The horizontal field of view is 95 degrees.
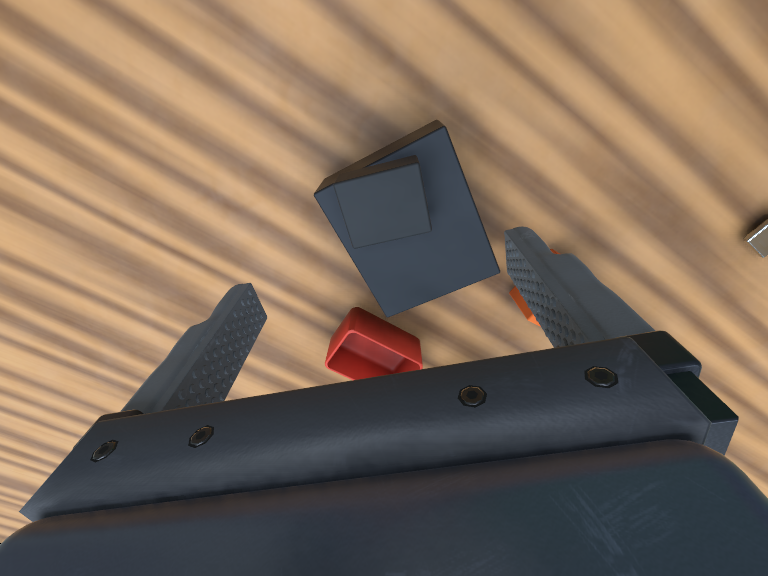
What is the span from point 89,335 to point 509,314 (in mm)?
481

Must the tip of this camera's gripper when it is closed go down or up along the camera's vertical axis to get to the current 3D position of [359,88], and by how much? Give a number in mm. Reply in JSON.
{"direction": "up", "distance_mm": 153}

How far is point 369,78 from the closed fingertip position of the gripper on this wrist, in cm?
19.9

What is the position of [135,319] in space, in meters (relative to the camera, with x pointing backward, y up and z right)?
(-0.398, -0.036, -0.280)

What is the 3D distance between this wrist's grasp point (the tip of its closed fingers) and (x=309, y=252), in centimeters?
21.1

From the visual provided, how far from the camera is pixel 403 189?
0.239m

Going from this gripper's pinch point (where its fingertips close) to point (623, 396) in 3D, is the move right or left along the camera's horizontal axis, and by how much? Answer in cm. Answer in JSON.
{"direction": "right", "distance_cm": 3.9}

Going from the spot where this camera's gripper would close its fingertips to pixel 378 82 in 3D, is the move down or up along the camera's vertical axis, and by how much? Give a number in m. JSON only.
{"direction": "up", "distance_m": 0.156}

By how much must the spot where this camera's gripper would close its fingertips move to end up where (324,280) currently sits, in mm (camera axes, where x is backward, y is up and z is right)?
(-212, 3, -59)

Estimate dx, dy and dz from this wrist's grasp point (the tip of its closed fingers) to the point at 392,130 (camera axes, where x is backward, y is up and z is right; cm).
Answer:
(-13.8, 12.6, 1.0)

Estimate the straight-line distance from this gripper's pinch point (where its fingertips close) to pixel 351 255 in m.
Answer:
0.146

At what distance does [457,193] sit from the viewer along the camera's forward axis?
270 millimetres

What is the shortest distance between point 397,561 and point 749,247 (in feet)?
1.527

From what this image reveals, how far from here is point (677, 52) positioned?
263mm

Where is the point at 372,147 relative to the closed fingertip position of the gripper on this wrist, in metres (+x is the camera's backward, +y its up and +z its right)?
(-0.145, 0.115, -0.007)

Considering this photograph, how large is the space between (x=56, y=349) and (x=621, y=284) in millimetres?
644

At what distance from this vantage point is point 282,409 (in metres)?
0.067

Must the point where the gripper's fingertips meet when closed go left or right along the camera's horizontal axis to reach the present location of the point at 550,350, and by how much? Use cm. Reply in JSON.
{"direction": "right", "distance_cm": 3.3}

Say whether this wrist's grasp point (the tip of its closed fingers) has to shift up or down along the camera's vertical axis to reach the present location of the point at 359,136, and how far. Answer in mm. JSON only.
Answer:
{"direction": "up", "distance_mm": 122}

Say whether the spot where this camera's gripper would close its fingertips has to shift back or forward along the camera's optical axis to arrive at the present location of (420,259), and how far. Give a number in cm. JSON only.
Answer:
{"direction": "forward", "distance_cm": 14.2}
